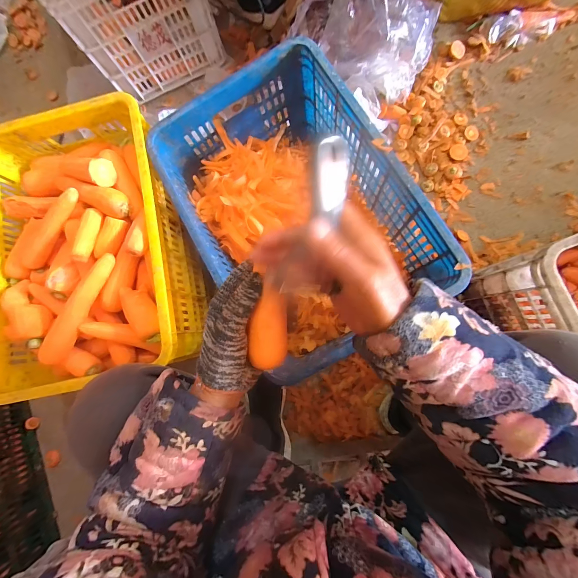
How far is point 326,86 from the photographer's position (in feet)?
1.593

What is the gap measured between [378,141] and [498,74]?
1.726 feet

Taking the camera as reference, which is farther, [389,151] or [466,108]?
[466,108]

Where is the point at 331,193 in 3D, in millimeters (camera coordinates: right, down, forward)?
(32, -72, 209)

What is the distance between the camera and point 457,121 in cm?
67.4

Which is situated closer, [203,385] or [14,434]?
[203,385]

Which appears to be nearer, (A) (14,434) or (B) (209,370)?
(B) (209,370)

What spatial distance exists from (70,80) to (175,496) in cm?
113.8

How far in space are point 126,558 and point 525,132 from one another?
99.5 cm

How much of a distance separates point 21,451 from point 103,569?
2.439ft

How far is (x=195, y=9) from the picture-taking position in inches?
25.17

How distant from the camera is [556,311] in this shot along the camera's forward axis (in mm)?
399

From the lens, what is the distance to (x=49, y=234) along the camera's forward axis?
19.02 inches

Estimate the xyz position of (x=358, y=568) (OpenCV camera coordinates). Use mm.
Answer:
(49, 199, 196)

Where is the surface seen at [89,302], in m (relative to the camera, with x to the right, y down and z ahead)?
(-0.349, 0.024, 0.479)

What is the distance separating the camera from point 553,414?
0.616 feet

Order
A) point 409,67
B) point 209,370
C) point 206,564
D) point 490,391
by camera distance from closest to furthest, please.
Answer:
point 490,391
point 209,370
point 206,564
point 409,67

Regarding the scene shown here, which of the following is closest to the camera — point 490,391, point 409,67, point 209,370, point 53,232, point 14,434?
point 490,391

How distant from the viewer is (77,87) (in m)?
0.850

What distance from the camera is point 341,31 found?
0.653 metres

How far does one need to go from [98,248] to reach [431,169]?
2.464 feet

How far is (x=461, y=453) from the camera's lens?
0.708 ft

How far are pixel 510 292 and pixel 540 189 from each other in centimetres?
33.3
